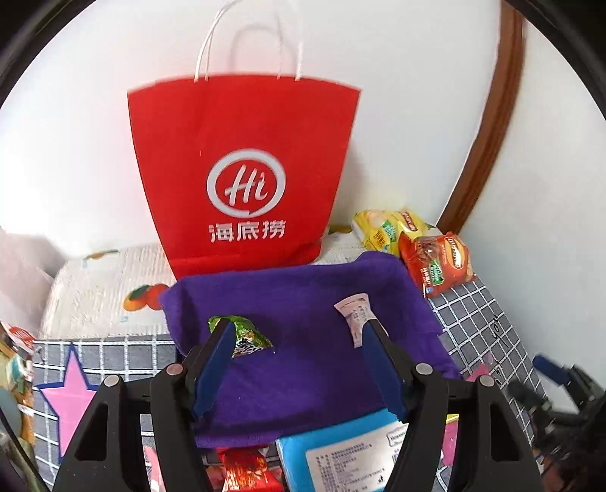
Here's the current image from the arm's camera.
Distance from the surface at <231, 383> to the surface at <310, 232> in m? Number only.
0.216
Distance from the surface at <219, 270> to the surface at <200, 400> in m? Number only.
0.261
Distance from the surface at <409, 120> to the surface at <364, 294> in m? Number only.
0.340
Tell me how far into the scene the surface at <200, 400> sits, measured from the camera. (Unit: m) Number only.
0.065
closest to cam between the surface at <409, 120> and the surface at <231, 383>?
surface at <231, 383>
